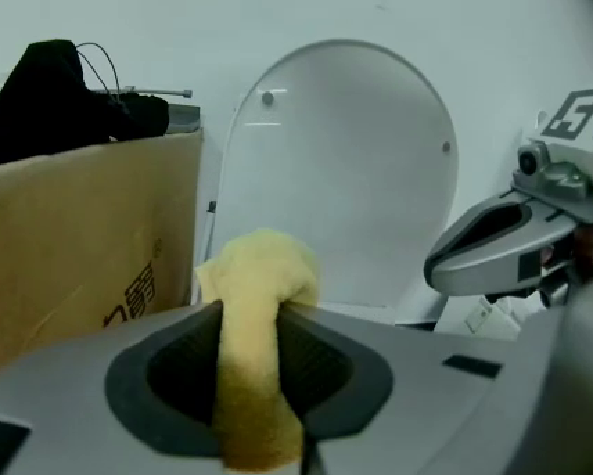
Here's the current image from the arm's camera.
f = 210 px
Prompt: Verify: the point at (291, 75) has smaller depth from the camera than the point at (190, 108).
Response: Yes.

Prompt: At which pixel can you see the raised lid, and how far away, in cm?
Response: (349, 168), 28 centimeters

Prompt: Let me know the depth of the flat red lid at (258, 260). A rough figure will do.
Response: This photo doesn't show any flat red lid.

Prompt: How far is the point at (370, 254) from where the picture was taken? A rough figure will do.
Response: Somewhere near 34 centimeters.

